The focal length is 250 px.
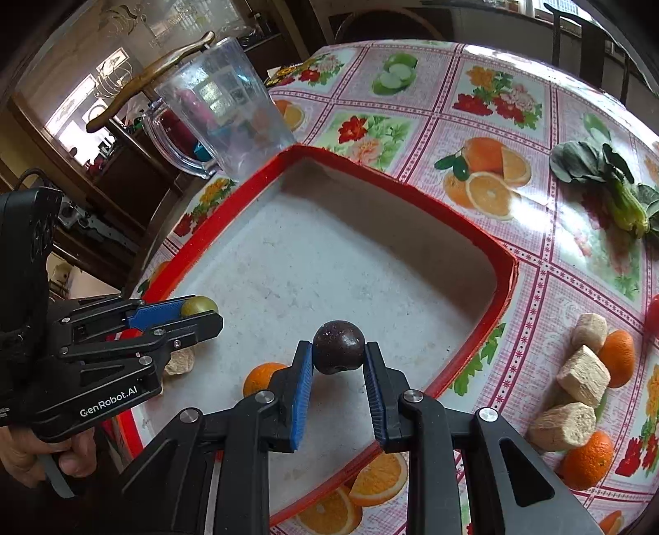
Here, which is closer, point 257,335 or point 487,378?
point 487,378

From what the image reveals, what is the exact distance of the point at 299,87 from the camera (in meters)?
0.250

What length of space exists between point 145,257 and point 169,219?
0.071 meters

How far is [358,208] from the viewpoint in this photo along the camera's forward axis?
7.17 inches

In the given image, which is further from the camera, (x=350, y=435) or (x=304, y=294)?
(x=304, y=294)

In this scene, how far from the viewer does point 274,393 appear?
79 millimetres

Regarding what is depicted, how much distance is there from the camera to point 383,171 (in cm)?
19.7

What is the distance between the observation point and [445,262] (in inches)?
5.72

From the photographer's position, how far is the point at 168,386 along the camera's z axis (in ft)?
0.563

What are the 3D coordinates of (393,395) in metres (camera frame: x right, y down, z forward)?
(0.020, 0.039, 0.080)

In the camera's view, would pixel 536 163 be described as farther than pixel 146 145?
No

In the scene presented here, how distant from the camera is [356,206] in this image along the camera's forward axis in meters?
0.183

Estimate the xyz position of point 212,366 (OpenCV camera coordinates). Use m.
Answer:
(-0.093, 0.063, 0.167)

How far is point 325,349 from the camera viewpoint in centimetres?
11.8

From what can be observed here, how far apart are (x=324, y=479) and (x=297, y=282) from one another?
0.131m

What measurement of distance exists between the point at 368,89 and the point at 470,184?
175 millimetres

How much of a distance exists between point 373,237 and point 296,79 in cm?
26.9

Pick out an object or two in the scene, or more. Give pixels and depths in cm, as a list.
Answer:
- fruit-print oilcloth-covered desk [474, 107]: 17.9 cm
- dark purple round fruit [339, 347]: 11.6 cm
